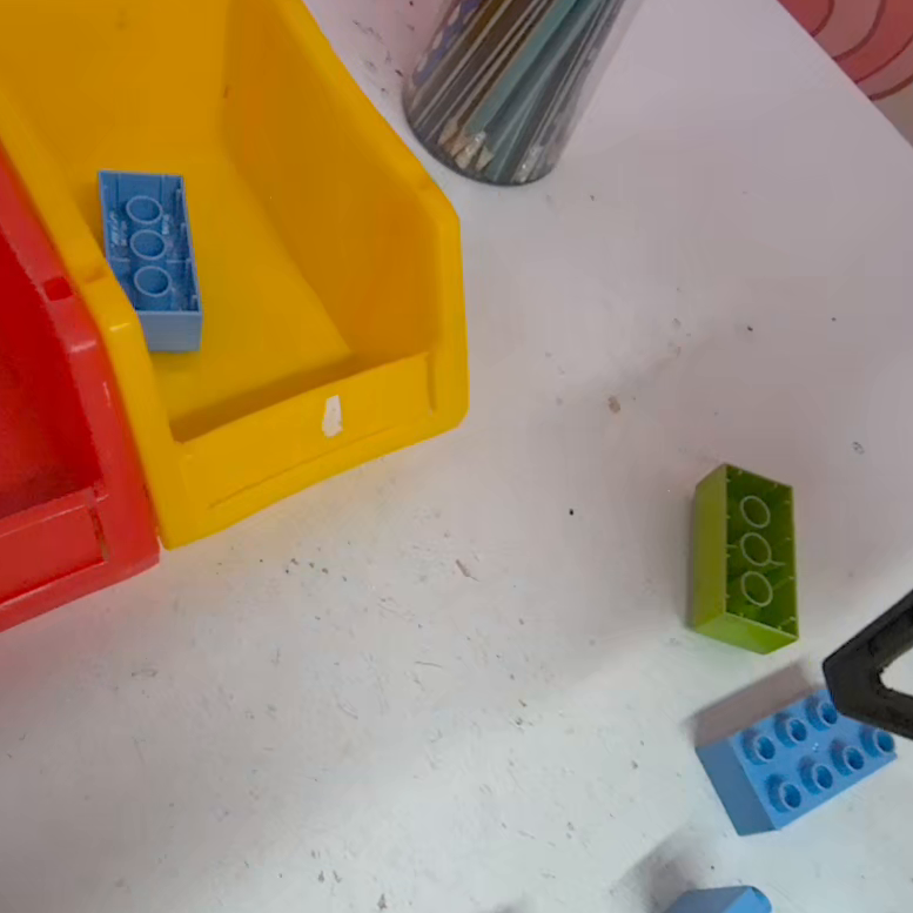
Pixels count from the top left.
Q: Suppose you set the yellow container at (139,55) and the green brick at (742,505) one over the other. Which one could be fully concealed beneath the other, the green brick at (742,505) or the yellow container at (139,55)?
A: the green brick
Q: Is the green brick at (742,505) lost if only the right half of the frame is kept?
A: no
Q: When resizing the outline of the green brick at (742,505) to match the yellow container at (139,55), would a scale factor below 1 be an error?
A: yes
